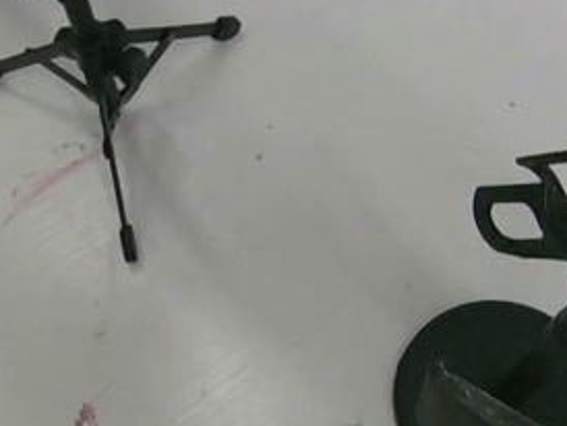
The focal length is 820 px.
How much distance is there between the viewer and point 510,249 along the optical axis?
320mm

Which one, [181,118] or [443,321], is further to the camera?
[181,118]

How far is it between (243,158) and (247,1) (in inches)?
4.86

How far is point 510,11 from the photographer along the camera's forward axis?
57.4cm

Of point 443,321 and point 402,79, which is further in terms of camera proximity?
point 402,79

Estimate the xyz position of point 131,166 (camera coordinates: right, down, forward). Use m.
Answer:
(-0.098, -0.030, 0.523)

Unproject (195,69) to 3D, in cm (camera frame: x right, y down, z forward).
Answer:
(-6.0, -9.6, 55.4)

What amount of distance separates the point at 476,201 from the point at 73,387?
0.866 ft

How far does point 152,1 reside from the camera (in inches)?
22.77

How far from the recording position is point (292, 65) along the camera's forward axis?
55.5cm

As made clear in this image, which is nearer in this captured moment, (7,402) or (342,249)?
(7,402)

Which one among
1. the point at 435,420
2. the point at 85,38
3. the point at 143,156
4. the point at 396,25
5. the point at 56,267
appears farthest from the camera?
the point at 396,25

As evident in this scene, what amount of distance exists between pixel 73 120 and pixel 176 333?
0.165 metres

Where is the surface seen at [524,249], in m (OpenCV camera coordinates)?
(0.090, 0.014, 0.314)

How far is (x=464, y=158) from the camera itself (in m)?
0.525

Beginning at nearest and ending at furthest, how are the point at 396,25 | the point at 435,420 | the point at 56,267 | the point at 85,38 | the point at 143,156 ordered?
1. the point at 435,420
2. the point at 85,38
3. the point at 56,267
4. the point at 143,156
5. the point at 396,25

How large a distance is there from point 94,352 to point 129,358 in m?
0.022

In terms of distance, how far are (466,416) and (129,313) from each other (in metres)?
0.377

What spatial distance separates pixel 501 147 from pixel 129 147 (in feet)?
0.778

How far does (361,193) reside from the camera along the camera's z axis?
0.515m

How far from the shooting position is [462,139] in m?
0.531

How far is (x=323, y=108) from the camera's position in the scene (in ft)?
1.775

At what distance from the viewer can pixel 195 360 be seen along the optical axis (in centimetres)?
46.8
